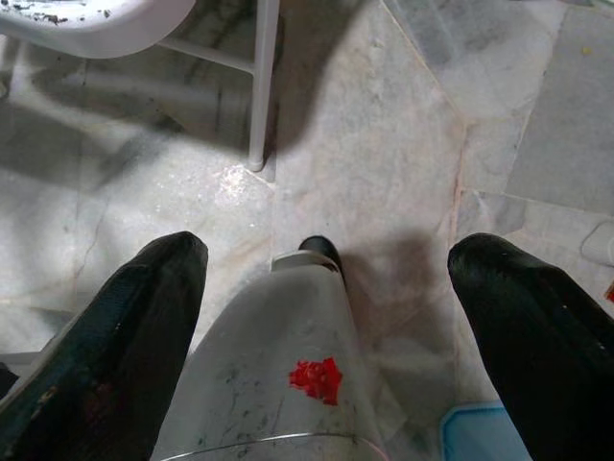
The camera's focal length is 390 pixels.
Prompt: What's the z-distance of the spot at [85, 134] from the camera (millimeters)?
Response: Around 587 mm

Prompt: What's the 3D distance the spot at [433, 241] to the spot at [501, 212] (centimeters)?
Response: Around 11.9 cm

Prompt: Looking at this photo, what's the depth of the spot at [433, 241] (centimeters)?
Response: Around 61.5 cm

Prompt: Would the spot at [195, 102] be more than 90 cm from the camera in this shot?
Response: No

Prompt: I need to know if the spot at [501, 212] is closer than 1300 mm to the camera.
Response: Yes

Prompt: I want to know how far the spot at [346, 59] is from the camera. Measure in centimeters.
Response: Around 59.6 cm

